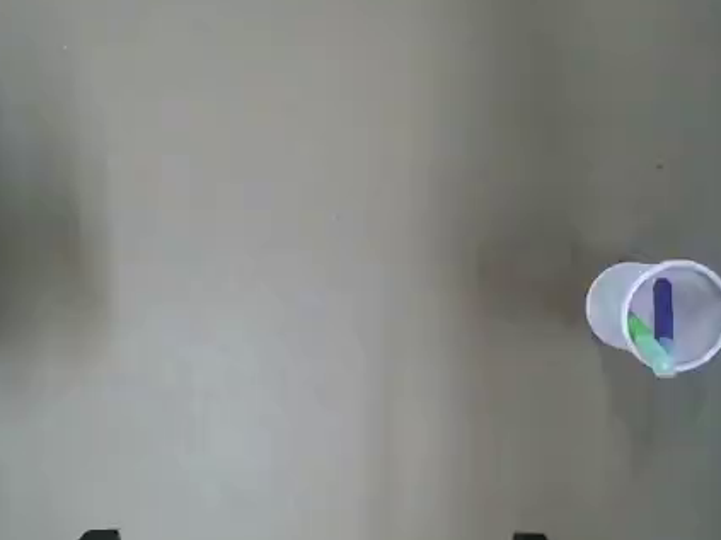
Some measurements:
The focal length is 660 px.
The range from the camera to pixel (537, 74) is 62 cm.
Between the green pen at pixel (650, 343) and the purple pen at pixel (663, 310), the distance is 9 cm.
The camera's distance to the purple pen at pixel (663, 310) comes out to 60 cm.
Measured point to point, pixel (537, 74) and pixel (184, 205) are 34 cm apart.
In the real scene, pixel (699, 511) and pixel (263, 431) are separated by 44 cm, point to point.
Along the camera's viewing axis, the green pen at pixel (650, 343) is 53 cm out.
